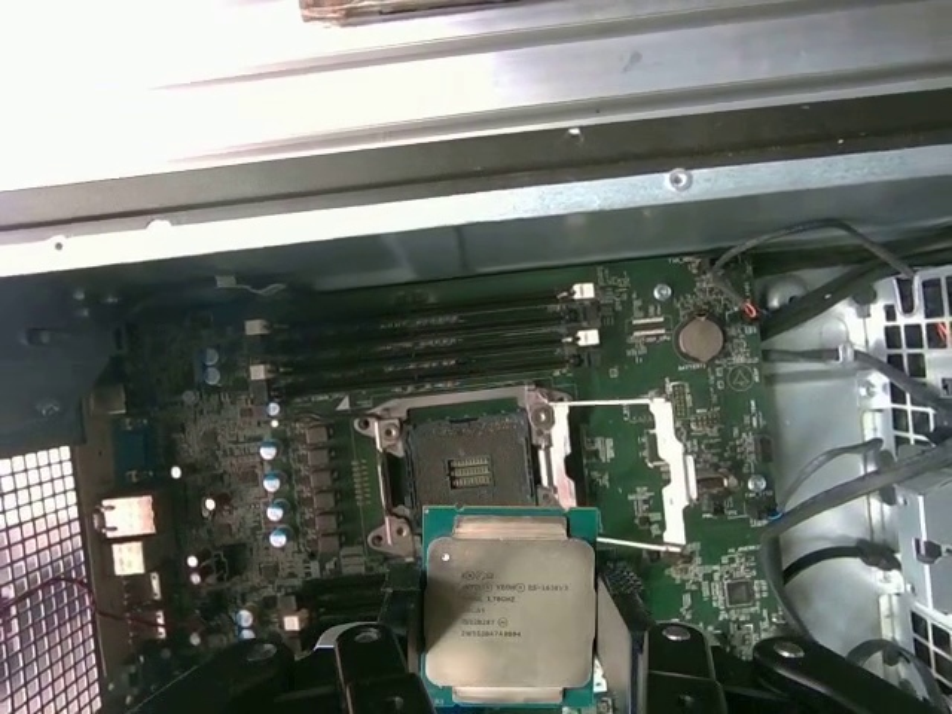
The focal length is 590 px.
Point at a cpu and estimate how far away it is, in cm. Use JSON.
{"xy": [510, 610], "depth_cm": 14.6}
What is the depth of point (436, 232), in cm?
18.3
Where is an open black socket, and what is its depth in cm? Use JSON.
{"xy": [467, 467], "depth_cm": 27.9}
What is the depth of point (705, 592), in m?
0.282
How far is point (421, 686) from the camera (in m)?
0.089
